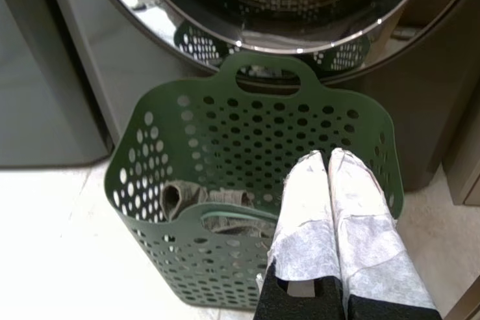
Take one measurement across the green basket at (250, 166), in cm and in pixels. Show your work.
Actual span ≈ 38.1 cm
Edges: (137, 240), (363, 95)
Span in the image = √((363 − 137)² + (240 − 95)²) = 269 px
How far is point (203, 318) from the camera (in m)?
0.72
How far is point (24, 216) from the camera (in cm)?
84.2
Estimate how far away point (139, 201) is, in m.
0.62
